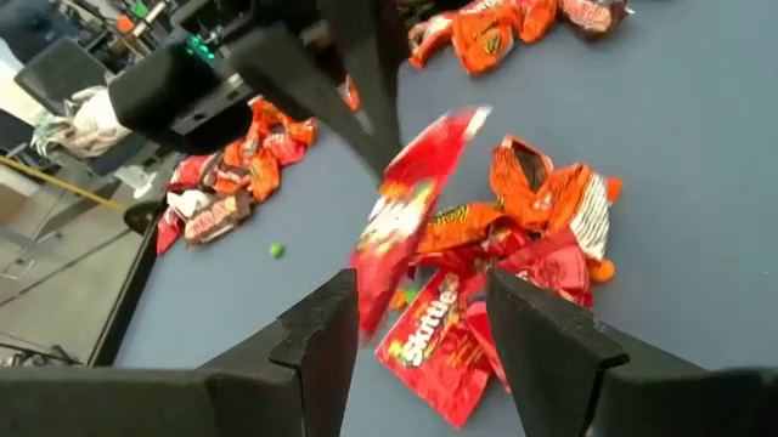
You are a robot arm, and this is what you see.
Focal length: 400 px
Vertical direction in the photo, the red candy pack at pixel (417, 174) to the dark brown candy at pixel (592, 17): up.
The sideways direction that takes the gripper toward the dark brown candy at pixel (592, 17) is right.
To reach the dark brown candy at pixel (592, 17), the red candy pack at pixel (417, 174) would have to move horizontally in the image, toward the right.
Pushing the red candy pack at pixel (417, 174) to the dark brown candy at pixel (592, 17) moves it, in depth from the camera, farther
